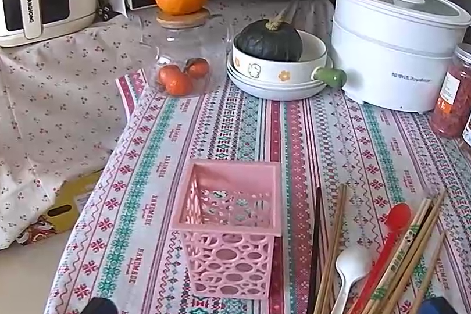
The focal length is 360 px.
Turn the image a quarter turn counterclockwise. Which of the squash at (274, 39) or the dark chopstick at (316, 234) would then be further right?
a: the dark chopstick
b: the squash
a: the dark chopstick
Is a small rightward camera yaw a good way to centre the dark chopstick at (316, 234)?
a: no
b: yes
b: yes
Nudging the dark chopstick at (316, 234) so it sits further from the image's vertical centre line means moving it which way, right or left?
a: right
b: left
a: right
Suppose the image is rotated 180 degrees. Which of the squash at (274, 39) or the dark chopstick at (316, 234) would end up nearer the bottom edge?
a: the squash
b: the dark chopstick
a: the squash
